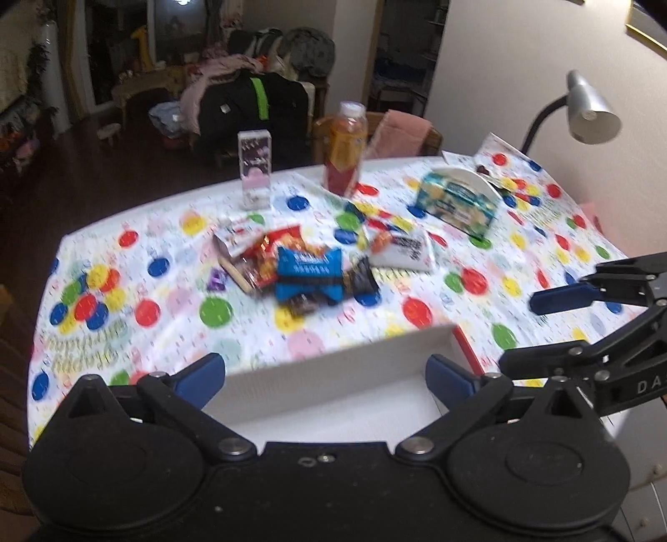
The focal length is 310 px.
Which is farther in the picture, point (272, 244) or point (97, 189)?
point (97, 189)

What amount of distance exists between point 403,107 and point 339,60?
1660 millimetres

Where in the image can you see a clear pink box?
(254, 171)

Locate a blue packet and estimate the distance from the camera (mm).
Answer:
[308,271], 379 mm

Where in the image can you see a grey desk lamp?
(588, 109)

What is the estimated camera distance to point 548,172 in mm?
780

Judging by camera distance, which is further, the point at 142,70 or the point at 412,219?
the point at 142,70

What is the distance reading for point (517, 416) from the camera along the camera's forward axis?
0.250ft

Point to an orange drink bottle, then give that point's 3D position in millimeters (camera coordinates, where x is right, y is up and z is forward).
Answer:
(345, 154), at (32, 227, 513)

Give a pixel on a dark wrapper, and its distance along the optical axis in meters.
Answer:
(362, 279), 0.419 meters

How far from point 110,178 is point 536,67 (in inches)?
103.26

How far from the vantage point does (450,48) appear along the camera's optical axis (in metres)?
0.92

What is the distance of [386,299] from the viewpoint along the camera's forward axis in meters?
0.43

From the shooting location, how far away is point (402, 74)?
3068mm

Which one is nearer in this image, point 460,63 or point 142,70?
point 460,63

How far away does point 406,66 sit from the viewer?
3.22 m

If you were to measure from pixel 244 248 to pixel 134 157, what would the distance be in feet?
7.85

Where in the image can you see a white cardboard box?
(333,370)

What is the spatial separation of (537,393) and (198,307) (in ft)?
1.31

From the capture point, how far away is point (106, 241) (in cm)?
45.8

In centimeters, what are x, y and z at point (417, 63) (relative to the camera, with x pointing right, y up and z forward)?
(112.2, 272.7, 302.6)

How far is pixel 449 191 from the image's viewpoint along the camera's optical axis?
527 mm

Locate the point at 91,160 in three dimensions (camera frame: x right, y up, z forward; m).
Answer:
(-2.152, 1.126, 2.064)
